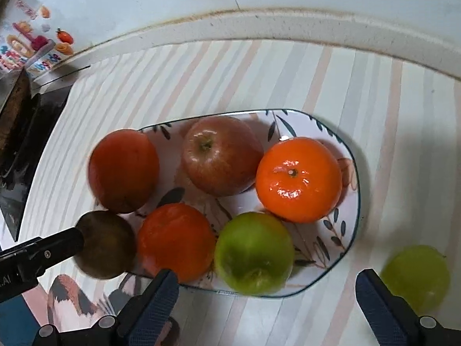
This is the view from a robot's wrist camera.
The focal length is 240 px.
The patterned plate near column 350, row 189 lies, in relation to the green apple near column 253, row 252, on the right side of it in the image.
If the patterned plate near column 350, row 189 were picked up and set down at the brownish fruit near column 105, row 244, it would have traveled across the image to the left.
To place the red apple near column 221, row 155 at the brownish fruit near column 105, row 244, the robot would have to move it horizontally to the left in the image.
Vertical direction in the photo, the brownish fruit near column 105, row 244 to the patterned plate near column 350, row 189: up.
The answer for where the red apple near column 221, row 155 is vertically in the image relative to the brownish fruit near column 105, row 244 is up.
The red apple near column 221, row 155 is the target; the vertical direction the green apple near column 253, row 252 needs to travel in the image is up.
